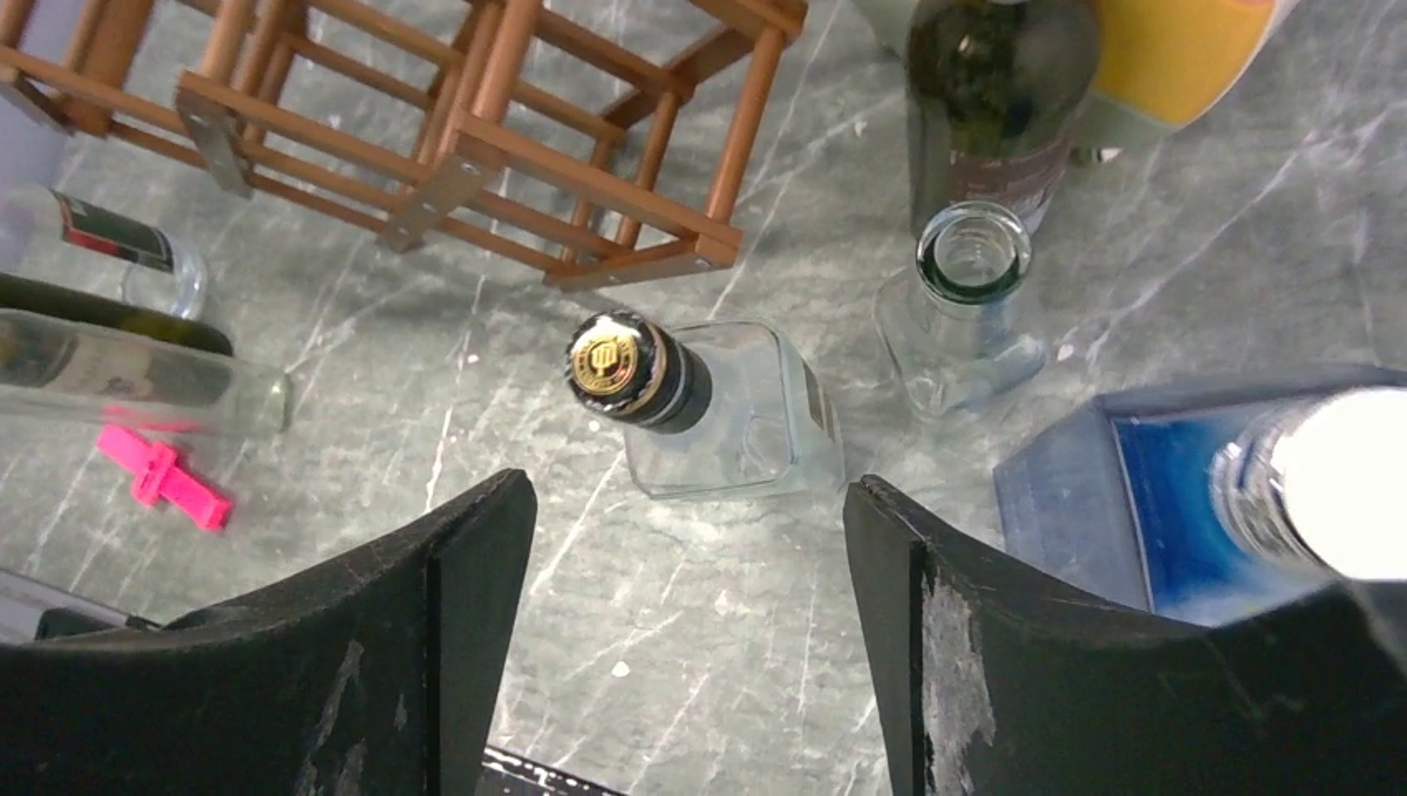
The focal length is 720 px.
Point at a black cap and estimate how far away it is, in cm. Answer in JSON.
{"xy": [637, 377], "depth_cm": 18.8}
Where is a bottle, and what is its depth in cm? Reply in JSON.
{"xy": [1004, 53], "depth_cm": 25.5}
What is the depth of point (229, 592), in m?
0.559
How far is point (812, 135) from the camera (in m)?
0.484
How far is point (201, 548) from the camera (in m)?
0.573
